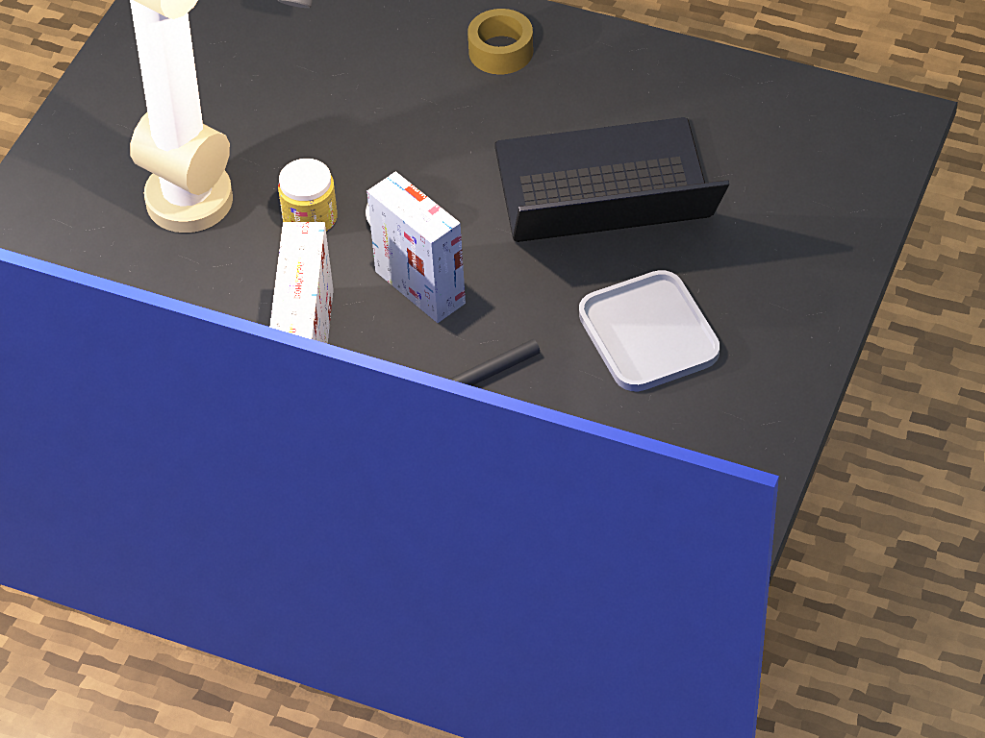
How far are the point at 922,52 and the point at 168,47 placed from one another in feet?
6.378

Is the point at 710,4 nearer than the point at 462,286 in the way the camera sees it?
No

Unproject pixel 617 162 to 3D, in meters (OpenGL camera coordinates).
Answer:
(0.202, 0.335, -4.145)

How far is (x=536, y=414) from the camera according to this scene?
3465 mm

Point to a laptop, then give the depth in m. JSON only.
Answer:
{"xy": [603, 174], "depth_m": 4.130}

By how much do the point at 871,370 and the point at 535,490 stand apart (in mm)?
1275

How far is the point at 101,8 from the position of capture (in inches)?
211.32

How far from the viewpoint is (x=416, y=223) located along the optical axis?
151.11 inches

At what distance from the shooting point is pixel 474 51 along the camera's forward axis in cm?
428.6

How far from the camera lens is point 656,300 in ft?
13.028

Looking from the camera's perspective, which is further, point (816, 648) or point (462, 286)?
point (816, 648)

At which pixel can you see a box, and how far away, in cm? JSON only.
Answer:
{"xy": [416, 247], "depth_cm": 386.1}

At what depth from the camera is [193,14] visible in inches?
173.84

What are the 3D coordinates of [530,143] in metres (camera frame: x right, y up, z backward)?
(0.062, 0.370, -4.179)

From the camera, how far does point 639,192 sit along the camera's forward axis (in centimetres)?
386.9

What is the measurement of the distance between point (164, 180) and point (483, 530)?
0.808m

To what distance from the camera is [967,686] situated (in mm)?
4259

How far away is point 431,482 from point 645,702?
532 mm

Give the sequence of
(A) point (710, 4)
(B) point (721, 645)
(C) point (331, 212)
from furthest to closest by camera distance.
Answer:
(A) point (710, 4) > (C) point (331, 212) > (B) point (721, 645)
